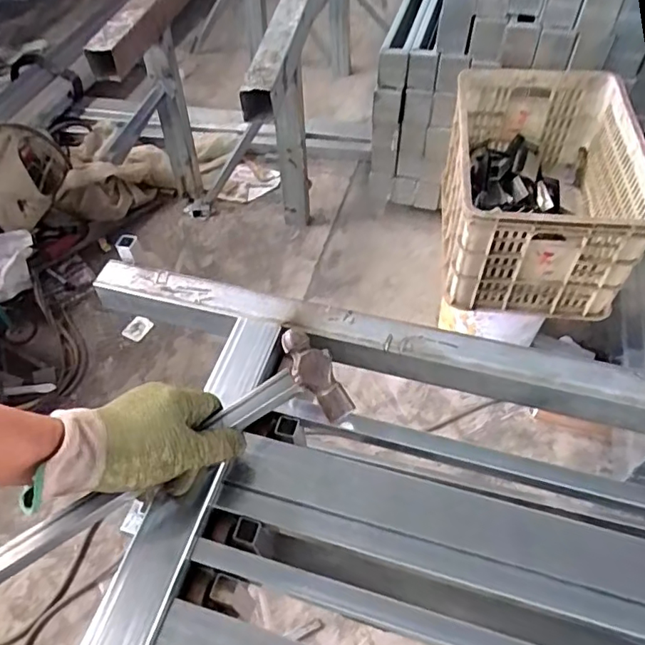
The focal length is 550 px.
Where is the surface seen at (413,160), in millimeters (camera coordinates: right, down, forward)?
(296, -532, 1880)

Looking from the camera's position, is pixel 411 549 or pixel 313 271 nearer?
pixel 411 549

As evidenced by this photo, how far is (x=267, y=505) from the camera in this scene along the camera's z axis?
498 mm

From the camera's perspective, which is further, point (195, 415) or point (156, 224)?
point (156, 224)

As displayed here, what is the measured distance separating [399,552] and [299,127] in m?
1.529

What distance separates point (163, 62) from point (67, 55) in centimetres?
94.6

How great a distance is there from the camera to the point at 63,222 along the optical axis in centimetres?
191.7

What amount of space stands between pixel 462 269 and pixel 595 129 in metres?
0.531

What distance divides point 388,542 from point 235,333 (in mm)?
272

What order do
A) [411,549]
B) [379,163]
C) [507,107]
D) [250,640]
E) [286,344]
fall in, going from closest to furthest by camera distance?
[250,640]
[411,549]
[286,344]
[507,107]
[379,163]

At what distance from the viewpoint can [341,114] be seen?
109.25 inches

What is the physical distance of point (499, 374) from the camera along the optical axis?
0.569 m

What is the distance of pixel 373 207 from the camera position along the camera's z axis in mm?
2065

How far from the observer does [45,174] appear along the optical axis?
196.8 centimetres

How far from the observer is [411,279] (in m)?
1.850

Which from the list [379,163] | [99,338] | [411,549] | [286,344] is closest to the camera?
[411,549]

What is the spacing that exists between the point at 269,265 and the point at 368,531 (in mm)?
1417

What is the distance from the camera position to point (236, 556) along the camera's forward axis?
469mm

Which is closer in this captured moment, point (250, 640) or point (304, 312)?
point (250, 640)

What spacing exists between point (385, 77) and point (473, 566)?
4.987ft

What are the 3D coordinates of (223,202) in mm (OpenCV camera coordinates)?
(-376, -451, 2107)

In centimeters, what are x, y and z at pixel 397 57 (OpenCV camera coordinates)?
(20.8, -74.5, 161.9)

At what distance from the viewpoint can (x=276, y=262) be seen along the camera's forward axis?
183.9 centimetres
